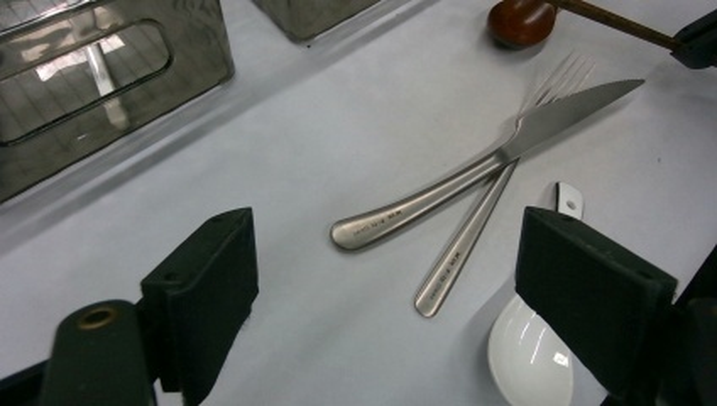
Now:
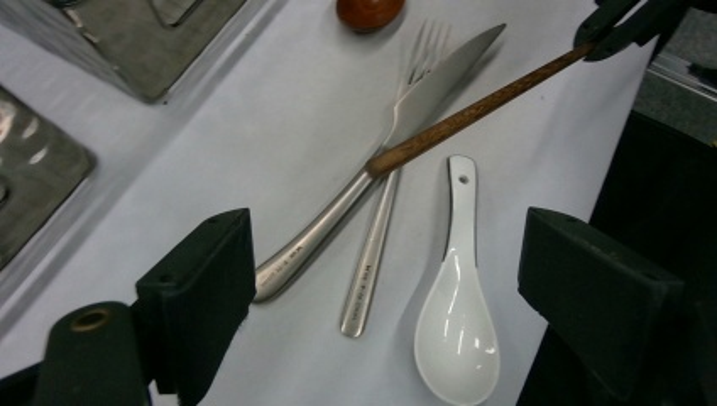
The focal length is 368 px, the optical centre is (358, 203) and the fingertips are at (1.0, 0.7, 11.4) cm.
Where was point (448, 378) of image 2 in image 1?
[519, 385]
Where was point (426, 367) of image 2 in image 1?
[498, 369]
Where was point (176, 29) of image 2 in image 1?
out of view
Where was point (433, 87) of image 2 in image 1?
[559, 114]
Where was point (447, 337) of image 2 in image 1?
[522, 344]
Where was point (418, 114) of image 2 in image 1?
[538, 133]
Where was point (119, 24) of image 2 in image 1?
out of view
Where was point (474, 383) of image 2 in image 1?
[546, 395]
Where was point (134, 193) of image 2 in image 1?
[257, 112]
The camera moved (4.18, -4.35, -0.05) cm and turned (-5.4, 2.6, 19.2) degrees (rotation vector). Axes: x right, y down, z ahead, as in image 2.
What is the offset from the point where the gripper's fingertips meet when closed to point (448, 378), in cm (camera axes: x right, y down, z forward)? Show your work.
In image 1: (519, 385)
Lens distortion: small
Without the rotation = (519, 385) rotated by (5.4, -2.6, -19.2) degrees = (537, 285)
Disparity in y = 285 - 378 = -93 px
Pixels from centre = 285 - 203 = 82 px
Depth = (focal length * move down - pixels from centre * move ahead) / disparity = (368 * (-4.35) - 82 * (-0.05)) / (-93) = (-1600.8 - (-4.1)) / (-93) = -1596.7 / (-93) = 17.2 cm
Right of the camera = (x - centre x) * depth / focal length = (448 - 358) * 17.2 / 368 = 4.2 cm
Down from the camera = (y - centre y) * depth / focal length = (378 - 203) * 17.2 / 368 = 8.2 cm
From the fingertips = (right, down, depth) - fingertips = (4.2, 8.2, 17.2) - (1.0, 0.7, 11.4) = (3.2, 7.5, 5.8) cm
Is that point where the fingertips would close? no
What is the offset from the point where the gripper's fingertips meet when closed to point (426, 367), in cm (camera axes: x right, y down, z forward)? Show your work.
In image 1: (498, 369)
Lens distortion: small
Without the rotation = (498, 369) rotated by (5.4, -2.6, -19.2) degrees = (514, 278)
Disparity in y = 278 - 367 = -89 px
Pixels from centre = 278 - 203 = 75 px
Depth = (focal length * move down - pixels from centre * move ahead) / disparity = (368 * (-4.35) - 75 * (-0.05)) / (-89) = (-1600.8 - (-3.75)) / (-89) = -1597.05 / (-89) = 17.9 cm
Right of the camera = (x - centre x) * depth / focal length = (426 - 358) * 17.9 / 368 = 3.3 cm
Down from the camera = (y - centre y) * depth / focal length = (367 - 203) * 17.9 / 368 = 8.0 cm
From the fingertips = (right, down, depth) - fingertips = (3.3, 8.0, 17.9) - (1.0, 0.7, 11.4) = (2.3, 7.3, 6.5) cm
Is that point where the fingertips would close? no
